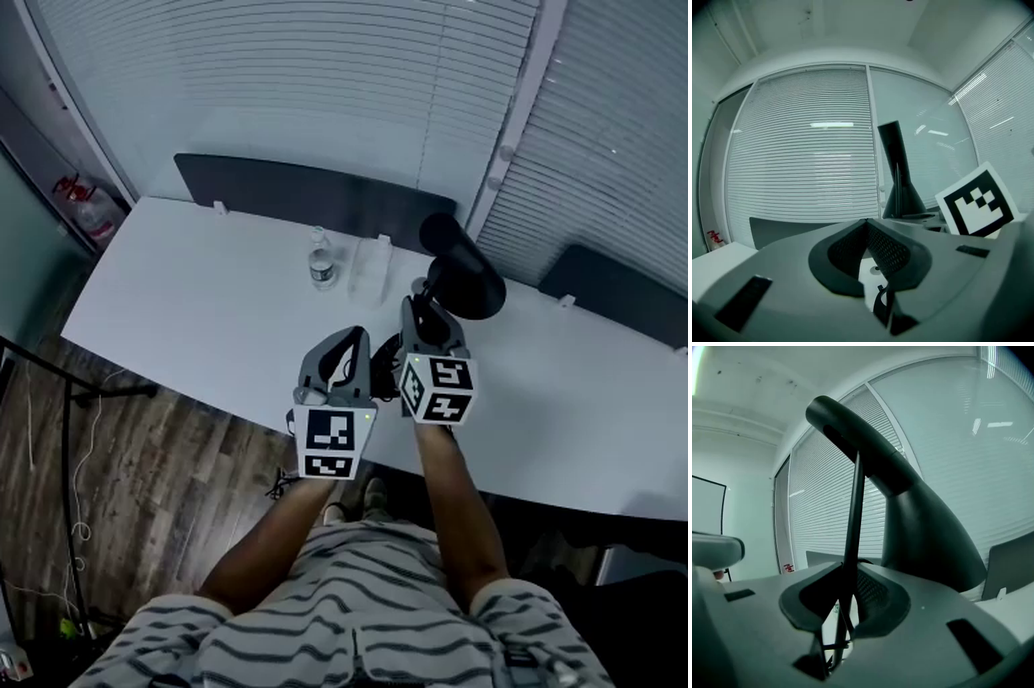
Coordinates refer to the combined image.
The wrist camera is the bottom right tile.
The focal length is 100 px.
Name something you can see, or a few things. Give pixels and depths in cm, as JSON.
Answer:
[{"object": "thin stem", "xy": [854, 520], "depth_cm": 10.4}, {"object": "shade", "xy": [925, 524], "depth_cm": 10.0}]

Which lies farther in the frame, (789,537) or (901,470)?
(789,537)

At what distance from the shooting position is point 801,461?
2.934 ft

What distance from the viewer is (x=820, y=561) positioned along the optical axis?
0.673 meters

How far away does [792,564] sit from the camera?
155.8 centimetres

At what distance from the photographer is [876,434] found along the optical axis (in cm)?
11.0

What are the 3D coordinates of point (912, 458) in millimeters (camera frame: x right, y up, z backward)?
(223, 256, -395)

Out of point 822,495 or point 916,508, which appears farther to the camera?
point 822,495

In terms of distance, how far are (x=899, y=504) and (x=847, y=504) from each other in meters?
0.501

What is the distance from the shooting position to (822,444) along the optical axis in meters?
0.729

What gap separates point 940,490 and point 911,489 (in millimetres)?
371

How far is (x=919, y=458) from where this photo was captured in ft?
1.300

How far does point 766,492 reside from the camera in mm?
1386

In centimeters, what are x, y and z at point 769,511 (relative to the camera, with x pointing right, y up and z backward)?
(-171.9, 10.1, -141.6)

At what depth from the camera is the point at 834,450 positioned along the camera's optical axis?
2.156ft

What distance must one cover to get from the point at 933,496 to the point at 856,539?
4.11 inches

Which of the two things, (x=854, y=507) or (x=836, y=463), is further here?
(x=836, y=463)

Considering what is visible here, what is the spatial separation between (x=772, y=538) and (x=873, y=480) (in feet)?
6.952
